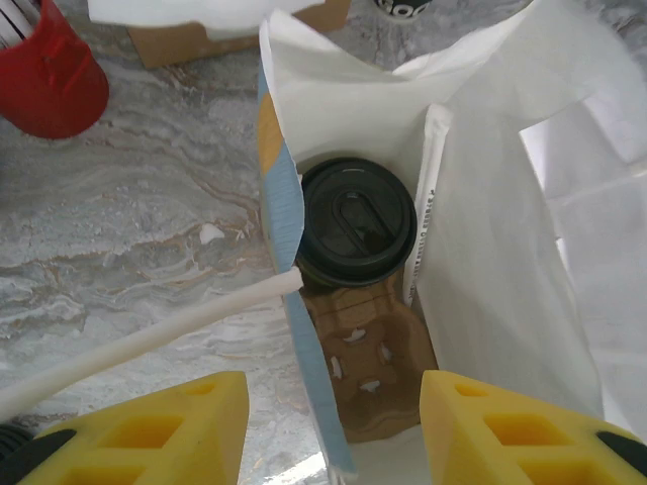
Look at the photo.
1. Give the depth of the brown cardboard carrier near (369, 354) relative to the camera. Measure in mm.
About 359 millimeters
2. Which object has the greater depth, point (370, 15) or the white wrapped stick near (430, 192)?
Point (370, 15)
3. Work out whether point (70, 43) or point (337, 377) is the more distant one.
Point (337, 377)
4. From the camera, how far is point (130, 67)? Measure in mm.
About 374 millimeters
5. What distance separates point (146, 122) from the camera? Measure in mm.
About 369 millimeters
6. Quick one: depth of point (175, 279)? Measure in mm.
About 353 millimeters
